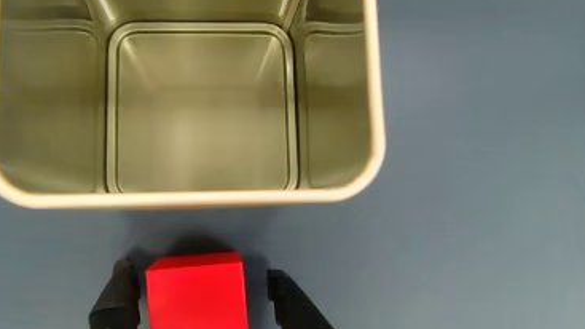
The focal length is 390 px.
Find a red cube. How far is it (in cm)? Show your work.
Pixel: (198, 309)
Edge pixels: (147, 315), (247, 309)
Apparent size = √((247 − 147)² + (315 − 309)²) = 100 px
True size ≈ 3.3 cm
Distance = focal length × true size ÷ apparent size = 390 × 3.3 ÷ 100 = 12.9 cm
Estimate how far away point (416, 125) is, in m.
0.176
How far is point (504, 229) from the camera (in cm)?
17.0
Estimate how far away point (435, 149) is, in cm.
17.5
